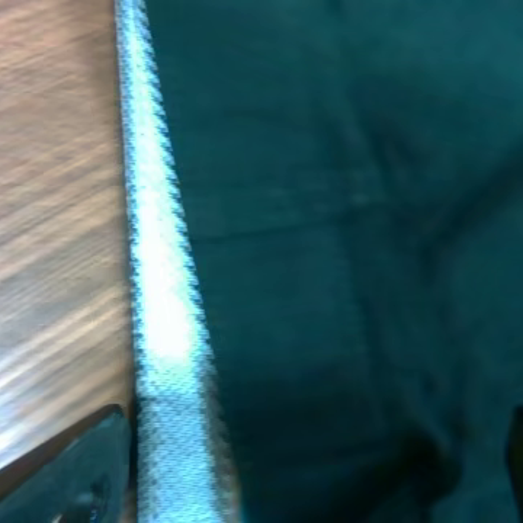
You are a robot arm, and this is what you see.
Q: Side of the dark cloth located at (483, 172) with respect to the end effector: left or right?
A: Right
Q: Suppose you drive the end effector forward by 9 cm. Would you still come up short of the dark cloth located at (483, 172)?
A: No
